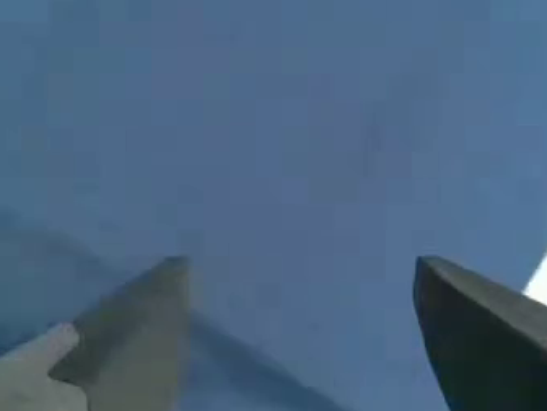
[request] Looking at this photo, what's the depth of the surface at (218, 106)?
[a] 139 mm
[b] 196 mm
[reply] [b]
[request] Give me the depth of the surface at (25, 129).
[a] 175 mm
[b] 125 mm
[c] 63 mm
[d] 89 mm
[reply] [a]
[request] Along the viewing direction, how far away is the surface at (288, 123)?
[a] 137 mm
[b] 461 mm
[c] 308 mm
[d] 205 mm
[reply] [d]
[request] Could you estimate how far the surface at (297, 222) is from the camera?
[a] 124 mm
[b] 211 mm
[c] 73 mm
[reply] [b]
